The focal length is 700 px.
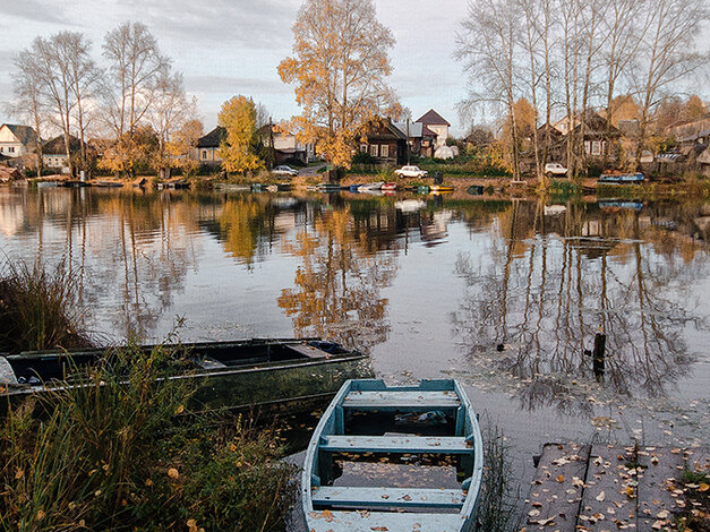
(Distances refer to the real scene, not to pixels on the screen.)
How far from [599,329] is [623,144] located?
50.3m

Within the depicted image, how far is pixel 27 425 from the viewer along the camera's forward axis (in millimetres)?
5253

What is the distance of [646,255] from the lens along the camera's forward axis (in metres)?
24.2

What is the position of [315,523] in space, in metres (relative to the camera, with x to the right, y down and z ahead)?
(-0.29, 1.89, 5.03)

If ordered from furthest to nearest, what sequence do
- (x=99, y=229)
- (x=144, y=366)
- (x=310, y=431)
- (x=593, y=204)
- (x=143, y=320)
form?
(x=593, y=204)
(x=99, y=229)
(x=143, y=320)
(x=310, y=431)
(x=144, y=366)

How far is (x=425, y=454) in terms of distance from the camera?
322 inches

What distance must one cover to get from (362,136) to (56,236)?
40.0 meters

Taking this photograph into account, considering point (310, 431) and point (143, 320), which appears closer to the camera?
point (310, 431)

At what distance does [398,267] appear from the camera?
22606 millimetres

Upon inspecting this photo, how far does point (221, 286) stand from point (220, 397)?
1061 cm

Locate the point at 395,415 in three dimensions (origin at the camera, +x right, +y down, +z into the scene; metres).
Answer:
(0.49, 1.81, 8.33)

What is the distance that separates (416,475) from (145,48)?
245 feet

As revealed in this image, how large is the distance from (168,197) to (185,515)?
179ft

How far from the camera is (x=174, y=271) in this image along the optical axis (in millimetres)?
20967

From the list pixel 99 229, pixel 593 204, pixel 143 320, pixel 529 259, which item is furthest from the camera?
pixel 593 204

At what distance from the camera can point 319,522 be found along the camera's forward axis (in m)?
5.05

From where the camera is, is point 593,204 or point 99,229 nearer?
point 99,229

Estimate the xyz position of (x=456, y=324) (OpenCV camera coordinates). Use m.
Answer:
(2.20, 1.28, 15.02)

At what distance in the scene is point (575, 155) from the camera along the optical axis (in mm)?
60240

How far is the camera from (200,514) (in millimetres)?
5323

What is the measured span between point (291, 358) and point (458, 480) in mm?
3336

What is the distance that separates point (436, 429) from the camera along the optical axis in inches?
321

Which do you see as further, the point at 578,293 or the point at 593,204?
the point at 593,204
